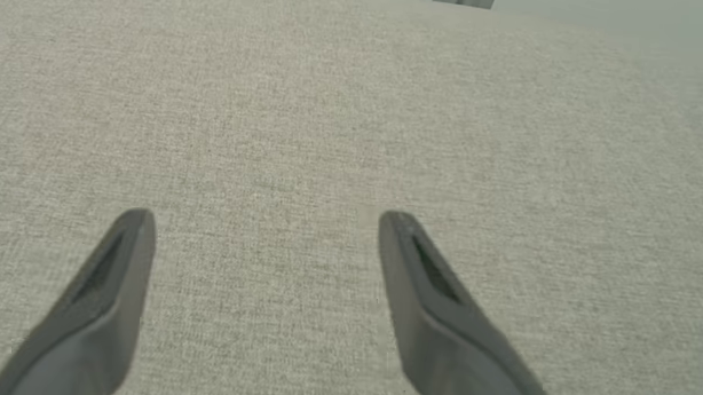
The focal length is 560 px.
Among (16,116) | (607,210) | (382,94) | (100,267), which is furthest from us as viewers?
(382,94)

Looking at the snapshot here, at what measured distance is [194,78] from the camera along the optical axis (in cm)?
26.9

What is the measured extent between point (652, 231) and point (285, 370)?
0.561 feet

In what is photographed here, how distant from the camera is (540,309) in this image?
0.211 m

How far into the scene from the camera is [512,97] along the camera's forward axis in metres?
0.316

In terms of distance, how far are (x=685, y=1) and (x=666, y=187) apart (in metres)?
0.602

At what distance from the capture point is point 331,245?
210mm

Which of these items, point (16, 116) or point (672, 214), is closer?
point (16, 116)

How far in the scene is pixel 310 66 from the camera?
30.0 centimetres

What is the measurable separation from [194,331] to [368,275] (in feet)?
0.216

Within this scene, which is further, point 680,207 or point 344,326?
point 680,207

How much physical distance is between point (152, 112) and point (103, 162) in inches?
1.56

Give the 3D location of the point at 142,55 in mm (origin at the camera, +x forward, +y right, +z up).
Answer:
(276, -108, 75)

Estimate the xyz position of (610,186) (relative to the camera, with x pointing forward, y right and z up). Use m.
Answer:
(0.273, 0.115, 0.005)

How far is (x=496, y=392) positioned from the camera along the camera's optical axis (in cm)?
7.4

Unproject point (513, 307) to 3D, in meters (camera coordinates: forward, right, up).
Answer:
(0.209, 0.056, -0.039)

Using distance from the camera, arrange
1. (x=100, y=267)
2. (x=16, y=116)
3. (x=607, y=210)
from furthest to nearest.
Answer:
1. (x=607, y=210)
2. (x=16, y=116)
3. (x=100, y=267)

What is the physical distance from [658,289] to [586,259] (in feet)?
0.090

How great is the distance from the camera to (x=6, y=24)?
0.278 metres

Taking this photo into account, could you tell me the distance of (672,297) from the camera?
23.0 centimetres

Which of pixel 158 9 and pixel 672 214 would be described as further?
pixel 158 9

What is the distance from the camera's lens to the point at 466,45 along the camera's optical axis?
0.361m

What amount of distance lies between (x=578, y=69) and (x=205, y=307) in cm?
28.8
